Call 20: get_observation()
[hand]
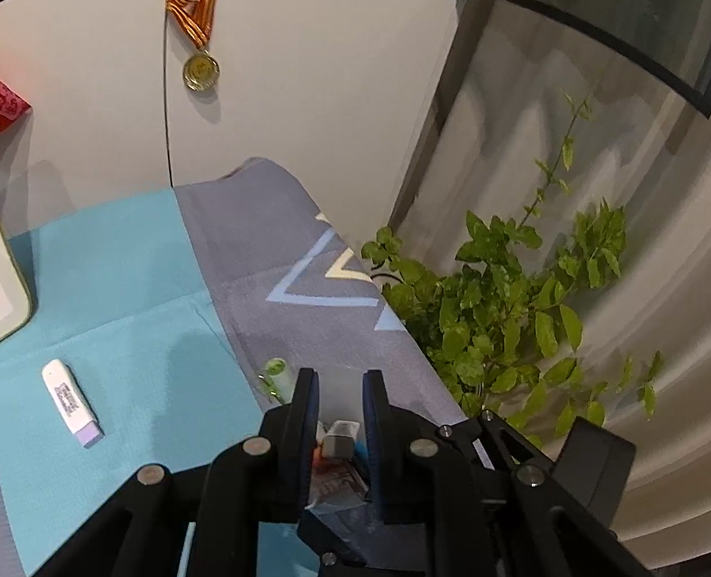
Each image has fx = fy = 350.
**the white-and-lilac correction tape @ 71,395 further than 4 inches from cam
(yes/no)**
yes

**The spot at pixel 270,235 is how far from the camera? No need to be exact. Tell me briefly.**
That's 14 inches.

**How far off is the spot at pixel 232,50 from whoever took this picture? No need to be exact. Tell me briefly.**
17 inches.

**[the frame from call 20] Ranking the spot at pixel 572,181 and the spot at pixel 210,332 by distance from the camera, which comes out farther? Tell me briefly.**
The spot at pixel 572,181, by depth.

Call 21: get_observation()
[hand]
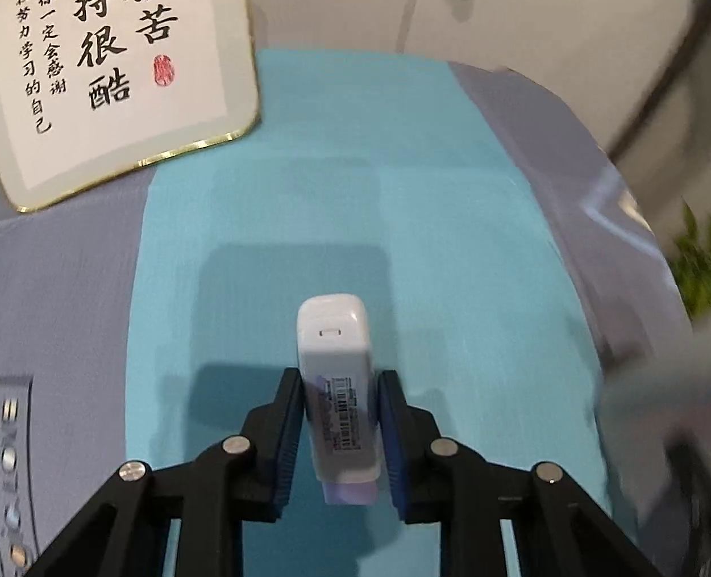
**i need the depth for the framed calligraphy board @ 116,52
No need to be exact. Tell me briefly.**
Estimated at 5 inches.

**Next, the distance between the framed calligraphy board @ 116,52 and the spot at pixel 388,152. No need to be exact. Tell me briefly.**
Around 7 inches, point to point.

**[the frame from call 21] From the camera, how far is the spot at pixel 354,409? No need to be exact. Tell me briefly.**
4 inches.

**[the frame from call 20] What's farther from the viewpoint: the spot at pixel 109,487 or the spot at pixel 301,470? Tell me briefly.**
The spot at pixel 109,487 is farther.

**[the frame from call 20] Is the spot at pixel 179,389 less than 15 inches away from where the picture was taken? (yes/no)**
yes

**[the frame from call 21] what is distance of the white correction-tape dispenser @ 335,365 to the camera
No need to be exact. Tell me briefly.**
Roughly 4 inches.

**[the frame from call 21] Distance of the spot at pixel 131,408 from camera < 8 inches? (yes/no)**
yes

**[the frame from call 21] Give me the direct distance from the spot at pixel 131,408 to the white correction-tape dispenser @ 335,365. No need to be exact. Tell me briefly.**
About 4 inches apart.

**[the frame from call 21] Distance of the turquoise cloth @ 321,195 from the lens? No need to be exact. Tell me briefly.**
It's roughly 7 inches from the lens.

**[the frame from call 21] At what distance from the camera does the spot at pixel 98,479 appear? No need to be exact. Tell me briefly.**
Estimated at 4 inches.

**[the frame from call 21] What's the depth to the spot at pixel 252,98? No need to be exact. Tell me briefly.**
7 inches or so.

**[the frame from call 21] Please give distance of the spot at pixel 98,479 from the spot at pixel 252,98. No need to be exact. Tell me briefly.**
Somewhere around 9 inches.

